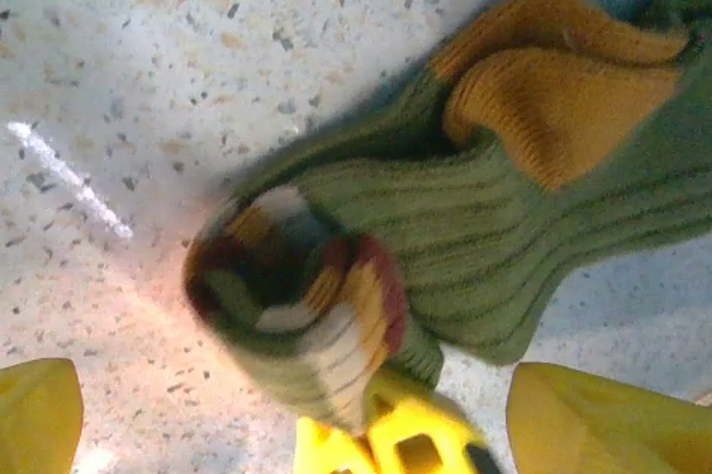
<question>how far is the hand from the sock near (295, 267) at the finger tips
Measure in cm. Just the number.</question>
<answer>4.1</answer>
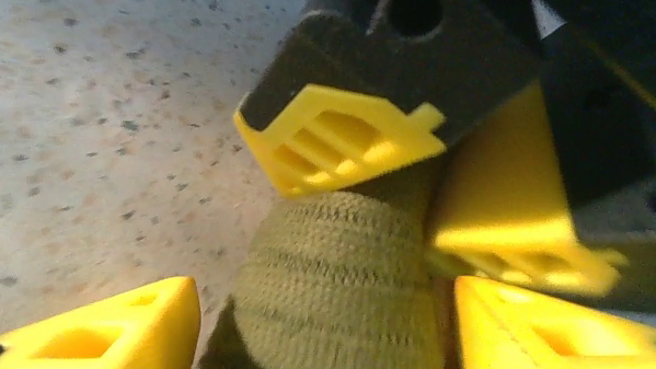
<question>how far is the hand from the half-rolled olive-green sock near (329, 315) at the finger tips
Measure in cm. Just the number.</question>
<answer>1.4</answer>
